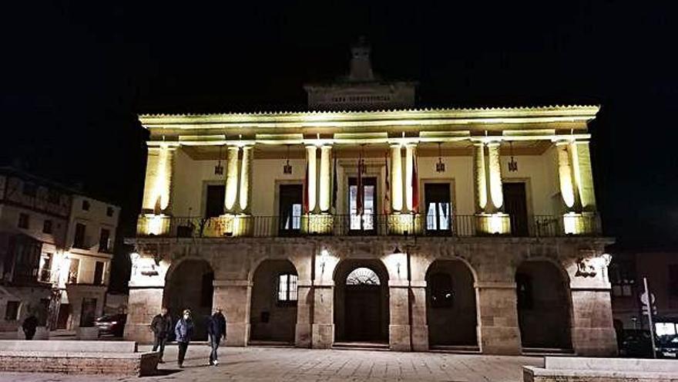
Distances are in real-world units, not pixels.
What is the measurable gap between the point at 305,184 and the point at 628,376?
44.8 feet

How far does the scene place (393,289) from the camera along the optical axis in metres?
18.5

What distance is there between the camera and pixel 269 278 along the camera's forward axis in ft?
70.8

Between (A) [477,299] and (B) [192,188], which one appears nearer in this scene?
(A) [477,299]

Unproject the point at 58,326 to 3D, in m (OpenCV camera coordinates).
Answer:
(-19.08, 9.24, 33.09)

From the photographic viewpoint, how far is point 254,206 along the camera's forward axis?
2191cm

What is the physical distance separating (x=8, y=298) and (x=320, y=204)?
22103 millimetres

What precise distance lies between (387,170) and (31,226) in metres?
24.8

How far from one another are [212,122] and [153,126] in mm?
2560

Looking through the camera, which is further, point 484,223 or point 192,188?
point 192,188

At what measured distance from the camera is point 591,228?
18.4 m

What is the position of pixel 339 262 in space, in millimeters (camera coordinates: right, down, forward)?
(15, 2801, 18984)

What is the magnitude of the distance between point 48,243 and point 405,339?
87.3 feet

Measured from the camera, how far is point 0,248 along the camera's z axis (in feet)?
95.8

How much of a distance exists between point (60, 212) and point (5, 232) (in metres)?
4.53

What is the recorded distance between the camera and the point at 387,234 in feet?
61.9

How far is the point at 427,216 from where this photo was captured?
2139 cm

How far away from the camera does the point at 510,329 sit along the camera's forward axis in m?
17.9

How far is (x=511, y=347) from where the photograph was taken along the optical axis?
1770 cm

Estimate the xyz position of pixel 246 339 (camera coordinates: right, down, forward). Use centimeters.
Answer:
(-355, 571, 1875)
